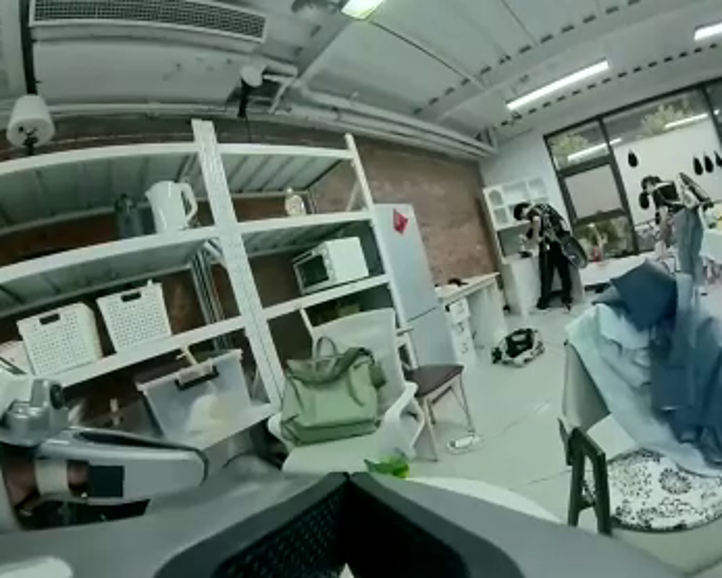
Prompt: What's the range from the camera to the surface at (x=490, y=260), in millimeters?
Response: 4418 mm.

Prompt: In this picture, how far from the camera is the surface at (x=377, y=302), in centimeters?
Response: 205.5 cm.

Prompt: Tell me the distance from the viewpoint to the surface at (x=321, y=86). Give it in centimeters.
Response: 265.9 cm.

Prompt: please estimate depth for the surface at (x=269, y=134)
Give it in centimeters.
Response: 238.7 cm.

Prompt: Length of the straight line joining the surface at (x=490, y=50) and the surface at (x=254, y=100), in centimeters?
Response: 223.0 cm.

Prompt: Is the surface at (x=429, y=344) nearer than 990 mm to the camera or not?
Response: No.

